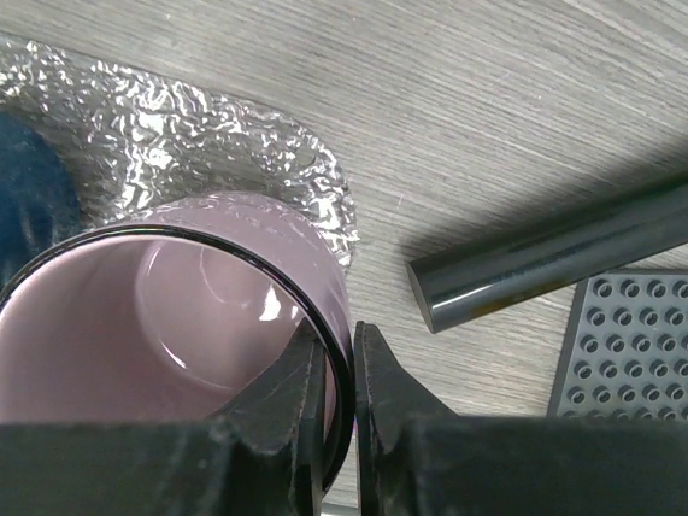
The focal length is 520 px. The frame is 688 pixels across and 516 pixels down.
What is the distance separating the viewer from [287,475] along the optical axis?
61mm

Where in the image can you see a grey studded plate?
(669,352)

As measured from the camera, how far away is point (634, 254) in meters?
0.237

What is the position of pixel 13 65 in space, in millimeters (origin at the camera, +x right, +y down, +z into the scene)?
(-130, -75, 205)

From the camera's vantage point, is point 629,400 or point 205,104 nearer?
point 205,104

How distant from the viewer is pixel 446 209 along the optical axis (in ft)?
0.829

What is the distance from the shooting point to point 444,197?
250 mm

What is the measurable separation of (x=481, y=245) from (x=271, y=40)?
0.128 metres

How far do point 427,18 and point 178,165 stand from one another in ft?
0.407

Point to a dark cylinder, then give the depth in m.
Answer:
(621, 235), 0.234 m

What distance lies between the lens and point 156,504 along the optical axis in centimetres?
3.1

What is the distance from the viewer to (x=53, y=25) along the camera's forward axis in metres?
0.204

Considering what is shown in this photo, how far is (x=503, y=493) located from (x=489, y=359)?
0.875 feet

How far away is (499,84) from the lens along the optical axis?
23.7cm

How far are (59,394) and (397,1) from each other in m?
0.193

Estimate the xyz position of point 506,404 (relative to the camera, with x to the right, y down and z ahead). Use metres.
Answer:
(0.094, 0.084, 0.296)

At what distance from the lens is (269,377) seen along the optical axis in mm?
97

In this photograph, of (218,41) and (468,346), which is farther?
(468,346)
